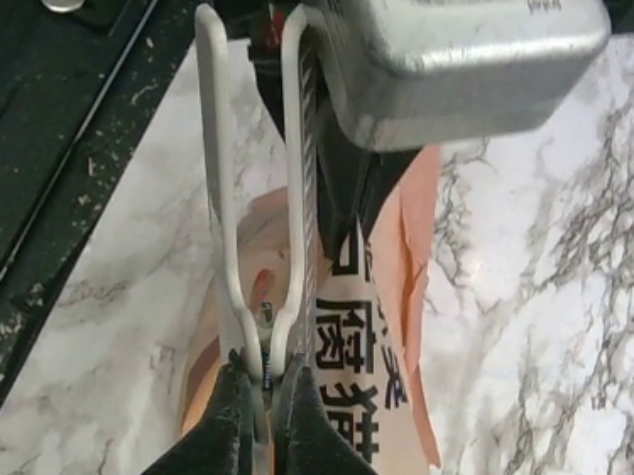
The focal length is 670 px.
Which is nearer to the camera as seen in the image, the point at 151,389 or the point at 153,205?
the point at 151,389

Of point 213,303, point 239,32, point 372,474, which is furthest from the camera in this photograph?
point 213,303

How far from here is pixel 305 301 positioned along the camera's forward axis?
148 millimetres

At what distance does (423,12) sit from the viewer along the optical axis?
0.336 feet

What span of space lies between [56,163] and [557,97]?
341 millimetres

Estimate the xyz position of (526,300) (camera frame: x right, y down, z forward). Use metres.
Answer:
(0.145, 0.044, 0.461)

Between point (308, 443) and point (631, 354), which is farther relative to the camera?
point (631, 354)

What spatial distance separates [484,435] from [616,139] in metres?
0.254

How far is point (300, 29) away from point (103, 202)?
0.937 feet

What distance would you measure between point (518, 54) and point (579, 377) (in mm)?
405

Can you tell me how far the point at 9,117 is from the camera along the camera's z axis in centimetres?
39.4

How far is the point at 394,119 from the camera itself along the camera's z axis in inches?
4.48

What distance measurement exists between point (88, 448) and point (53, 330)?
0.228 ft

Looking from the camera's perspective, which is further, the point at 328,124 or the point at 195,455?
the point at 328,124

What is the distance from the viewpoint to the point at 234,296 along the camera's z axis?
0.143 meters

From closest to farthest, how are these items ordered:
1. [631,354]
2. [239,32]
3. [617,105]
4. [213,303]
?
[239,32] → [213,303] → [631,354] → [617,105]

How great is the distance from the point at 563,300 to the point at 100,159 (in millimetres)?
326

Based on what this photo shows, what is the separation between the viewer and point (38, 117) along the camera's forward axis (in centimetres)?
39.9

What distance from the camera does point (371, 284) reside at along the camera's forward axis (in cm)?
24.2

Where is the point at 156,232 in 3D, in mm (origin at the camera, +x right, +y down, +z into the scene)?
(-97, -3, 400)

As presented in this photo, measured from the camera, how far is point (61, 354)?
0.367 meters

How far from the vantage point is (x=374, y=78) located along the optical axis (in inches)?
4.18

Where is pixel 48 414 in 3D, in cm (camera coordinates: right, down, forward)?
(-14.9, 9.8, 35.6)
